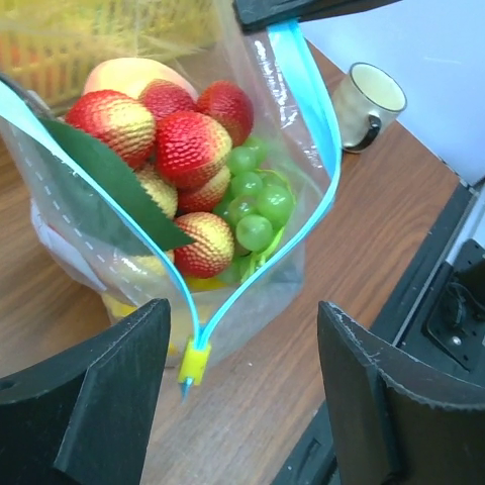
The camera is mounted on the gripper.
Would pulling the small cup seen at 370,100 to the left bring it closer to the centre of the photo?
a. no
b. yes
b

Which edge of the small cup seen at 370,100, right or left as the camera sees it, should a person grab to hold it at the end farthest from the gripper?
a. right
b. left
a

